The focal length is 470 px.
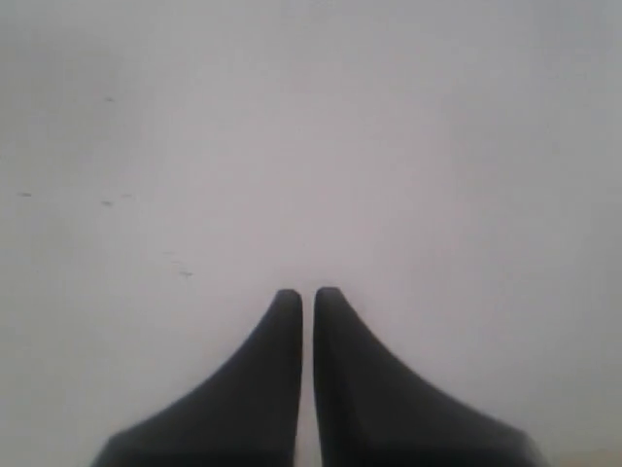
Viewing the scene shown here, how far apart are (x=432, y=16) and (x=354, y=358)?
0.23 m

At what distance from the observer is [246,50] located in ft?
0.80

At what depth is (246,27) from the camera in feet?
0.81

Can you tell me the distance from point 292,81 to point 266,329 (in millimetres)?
176

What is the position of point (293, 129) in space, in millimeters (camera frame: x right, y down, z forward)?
(-6, -43, 242)

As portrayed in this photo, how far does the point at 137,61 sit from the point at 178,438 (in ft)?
0.73

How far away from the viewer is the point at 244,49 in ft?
0.80

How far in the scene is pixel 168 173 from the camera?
0.24 meters

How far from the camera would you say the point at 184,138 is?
239 mm

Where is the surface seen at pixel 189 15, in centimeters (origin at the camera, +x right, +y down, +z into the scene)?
(-6.0, -10.3, 24.6)

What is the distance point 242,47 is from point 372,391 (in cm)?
21.0

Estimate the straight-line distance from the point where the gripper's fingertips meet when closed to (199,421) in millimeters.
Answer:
64

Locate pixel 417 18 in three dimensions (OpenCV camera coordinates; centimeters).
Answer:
(6.1, -10.4, 25.3)

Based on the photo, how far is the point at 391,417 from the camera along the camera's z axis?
0.06 meters

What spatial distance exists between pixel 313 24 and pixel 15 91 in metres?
0.15

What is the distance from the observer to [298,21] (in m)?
0.25

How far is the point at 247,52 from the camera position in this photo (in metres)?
0.24

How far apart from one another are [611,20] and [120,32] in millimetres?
265

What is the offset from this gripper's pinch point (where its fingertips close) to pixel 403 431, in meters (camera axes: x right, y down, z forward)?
(0.012, -0.002, -0.064)

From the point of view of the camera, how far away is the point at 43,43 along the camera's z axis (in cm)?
23.9
